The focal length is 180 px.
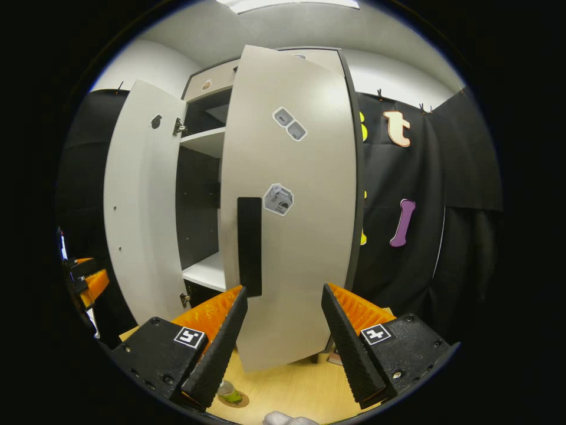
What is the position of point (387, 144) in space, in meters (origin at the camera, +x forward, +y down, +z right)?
(0.782, -0.440, 0.576)

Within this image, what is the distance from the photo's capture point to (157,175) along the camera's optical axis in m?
0.348

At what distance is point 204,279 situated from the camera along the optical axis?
43.7 cm

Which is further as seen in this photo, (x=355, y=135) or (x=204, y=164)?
(x=204, y=164)

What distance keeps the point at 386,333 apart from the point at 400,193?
95.8cm

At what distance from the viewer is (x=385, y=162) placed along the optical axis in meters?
0.796

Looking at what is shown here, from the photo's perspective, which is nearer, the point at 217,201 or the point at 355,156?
the point at 355,156

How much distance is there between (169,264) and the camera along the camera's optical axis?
1.304 ft

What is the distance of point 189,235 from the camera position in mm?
508

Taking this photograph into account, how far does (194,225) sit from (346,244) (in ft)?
1.519

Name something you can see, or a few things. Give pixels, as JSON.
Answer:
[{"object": "dark handle", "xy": [249, 247]}, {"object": "coaster", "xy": [234, 400]}, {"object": "bench", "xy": [289, 395]}]

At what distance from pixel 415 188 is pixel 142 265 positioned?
1224mm

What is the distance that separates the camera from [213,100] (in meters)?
0.393

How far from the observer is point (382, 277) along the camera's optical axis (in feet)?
2.763

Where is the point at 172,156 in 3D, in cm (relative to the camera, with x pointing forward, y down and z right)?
(39.1, -18.4, -29.8)

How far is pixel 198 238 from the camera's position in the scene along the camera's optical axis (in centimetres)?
55.4

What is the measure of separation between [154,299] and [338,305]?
467mm

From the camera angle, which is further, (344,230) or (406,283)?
(406,283)
